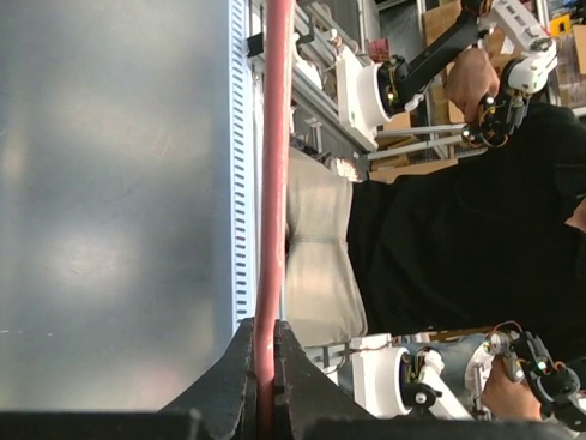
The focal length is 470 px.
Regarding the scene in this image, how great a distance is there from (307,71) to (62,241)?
22.08 inches

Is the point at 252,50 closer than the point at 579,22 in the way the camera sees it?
Yes

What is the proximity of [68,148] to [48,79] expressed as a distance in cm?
5.4

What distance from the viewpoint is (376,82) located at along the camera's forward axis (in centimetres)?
87.1

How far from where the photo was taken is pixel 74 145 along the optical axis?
0.38 m

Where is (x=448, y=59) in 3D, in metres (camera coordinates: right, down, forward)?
(0.290, -0.299, 0.901)

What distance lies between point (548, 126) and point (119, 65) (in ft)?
2.63

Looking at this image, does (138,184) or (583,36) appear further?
(583,36)

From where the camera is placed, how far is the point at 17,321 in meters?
0.31

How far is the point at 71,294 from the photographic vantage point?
1.150ft

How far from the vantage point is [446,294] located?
93.8 centimetres

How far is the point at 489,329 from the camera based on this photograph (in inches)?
37.00

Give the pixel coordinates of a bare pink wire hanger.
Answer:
(275,139)

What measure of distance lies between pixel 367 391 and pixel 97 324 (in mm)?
693

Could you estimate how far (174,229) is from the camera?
0.47m

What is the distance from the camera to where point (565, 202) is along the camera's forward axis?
2.806ft

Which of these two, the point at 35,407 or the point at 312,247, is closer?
the point at 35,407

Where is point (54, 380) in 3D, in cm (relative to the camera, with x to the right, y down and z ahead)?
(-5.0, 3.3, 9.3)
